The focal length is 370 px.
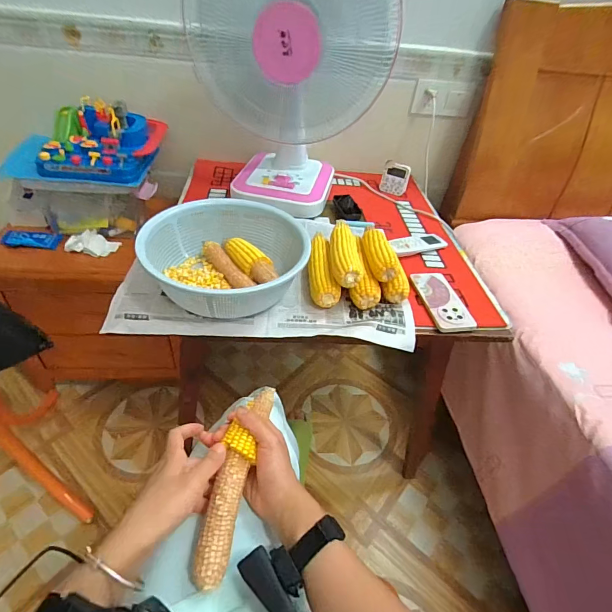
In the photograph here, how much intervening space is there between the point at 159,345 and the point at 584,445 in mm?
1158

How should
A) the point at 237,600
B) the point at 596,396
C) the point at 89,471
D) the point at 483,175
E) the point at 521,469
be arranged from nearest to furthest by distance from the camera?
the point at 237,600 → the point at 596,396 → the point at 521,469 → the point at 89,471 → the point at 483,175

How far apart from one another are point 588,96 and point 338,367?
111.0 cm

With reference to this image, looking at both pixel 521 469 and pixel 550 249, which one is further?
pixel 550 249

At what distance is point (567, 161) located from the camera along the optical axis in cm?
110.8

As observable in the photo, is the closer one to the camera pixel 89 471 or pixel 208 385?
pixel 89 471

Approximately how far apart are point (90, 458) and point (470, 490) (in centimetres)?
107.6

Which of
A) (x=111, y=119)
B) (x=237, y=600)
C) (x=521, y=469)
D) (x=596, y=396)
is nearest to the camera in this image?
(x=237, y=600)

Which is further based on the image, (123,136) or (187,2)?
(123,136)

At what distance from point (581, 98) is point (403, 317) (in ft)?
2.936

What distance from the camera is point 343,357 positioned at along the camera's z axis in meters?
1.456

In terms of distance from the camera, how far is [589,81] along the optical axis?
1.009 m

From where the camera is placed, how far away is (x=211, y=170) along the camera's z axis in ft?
3.602

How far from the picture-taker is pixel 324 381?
137.7 cm

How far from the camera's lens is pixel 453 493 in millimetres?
1046

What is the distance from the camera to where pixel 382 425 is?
3.956 feet

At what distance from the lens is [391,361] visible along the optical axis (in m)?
1.397

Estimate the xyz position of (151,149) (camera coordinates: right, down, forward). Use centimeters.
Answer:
(-39.1, -39.6, 94.6)

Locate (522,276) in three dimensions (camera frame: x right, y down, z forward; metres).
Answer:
(0.542, -0.073, 0.938)

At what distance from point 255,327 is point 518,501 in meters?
0.684

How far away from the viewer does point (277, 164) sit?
3.391 ft

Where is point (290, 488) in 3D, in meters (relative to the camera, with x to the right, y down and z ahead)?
(-0.017, 0.197, 0.405)

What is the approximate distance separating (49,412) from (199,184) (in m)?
0.868
